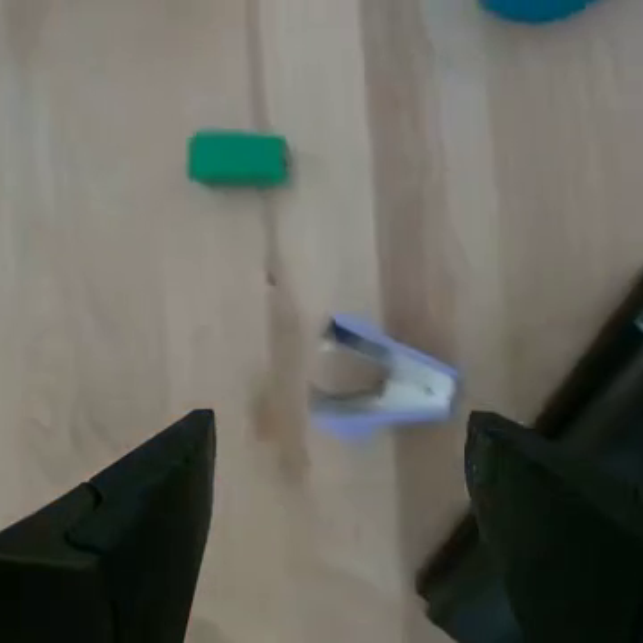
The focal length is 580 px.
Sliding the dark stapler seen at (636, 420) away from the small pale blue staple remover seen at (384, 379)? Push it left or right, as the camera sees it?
Right.
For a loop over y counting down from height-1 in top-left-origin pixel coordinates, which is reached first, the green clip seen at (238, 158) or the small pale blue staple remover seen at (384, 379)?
The small pale blue staple remover.
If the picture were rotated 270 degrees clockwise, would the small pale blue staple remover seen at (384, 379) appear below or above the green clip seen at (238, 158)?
Above.
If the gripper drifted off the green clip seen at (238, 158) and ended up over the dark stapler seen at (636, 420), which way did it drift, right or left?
Right.
